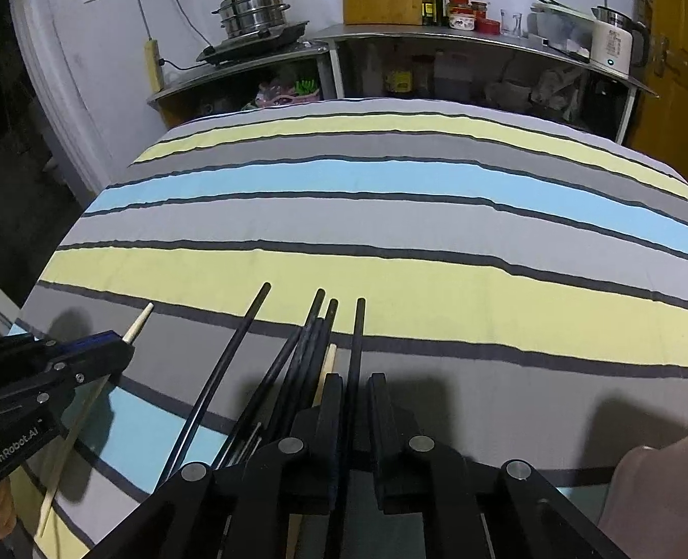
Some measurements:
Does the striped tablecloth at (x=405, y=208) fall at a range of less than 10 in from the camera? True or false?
True.
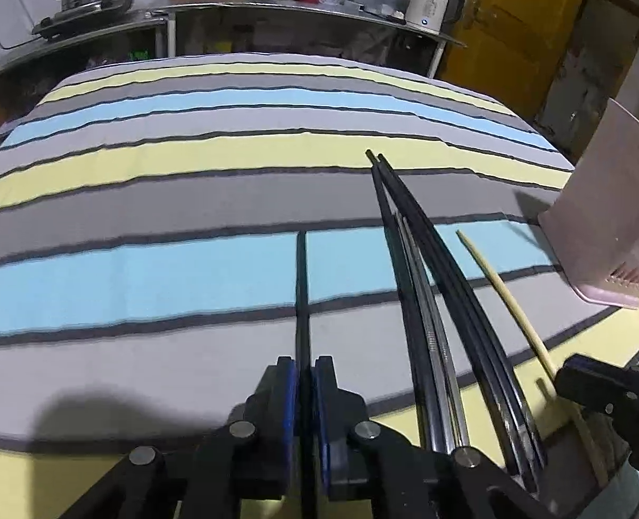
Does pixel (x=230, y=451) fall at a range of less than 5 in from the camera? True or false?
True.
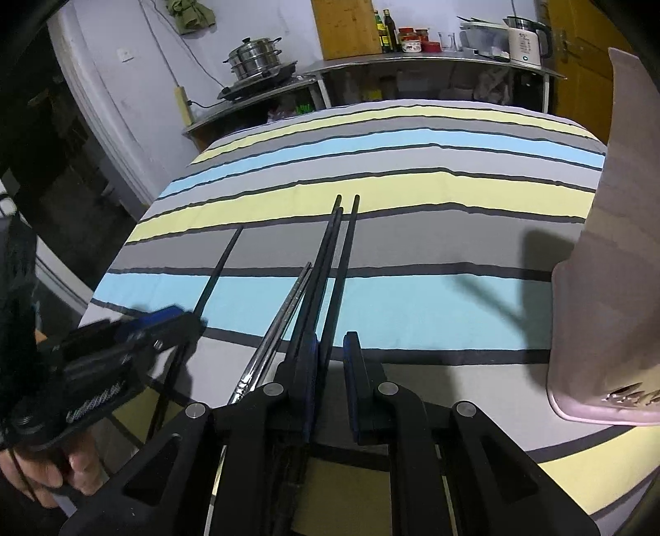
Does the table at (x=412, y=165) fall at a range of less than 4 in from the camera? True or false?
False.
